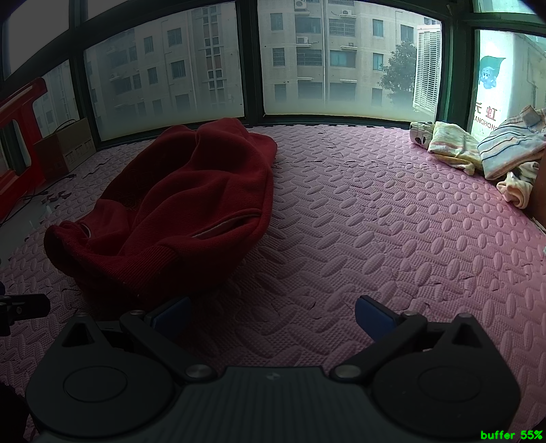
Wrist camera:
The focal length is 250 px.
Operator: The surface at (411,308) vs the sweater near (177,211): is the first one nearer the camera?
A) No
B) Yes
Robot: B
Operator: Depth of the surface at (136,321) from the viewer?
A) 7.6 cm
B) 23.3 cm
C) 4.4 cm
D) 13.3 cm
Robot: A
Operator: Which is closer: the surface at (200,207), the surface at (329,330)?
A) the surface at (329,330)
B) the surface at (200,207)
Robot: A
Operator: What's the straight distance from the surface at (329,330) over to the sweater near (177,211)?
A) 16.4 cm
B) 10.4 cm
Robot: A
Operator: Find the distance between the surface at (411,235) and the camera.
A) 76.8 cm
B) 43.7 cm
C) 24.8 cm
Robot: C
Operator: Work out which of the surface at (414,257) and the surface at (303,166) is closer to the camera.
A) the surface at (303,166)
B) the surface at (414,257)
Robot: B
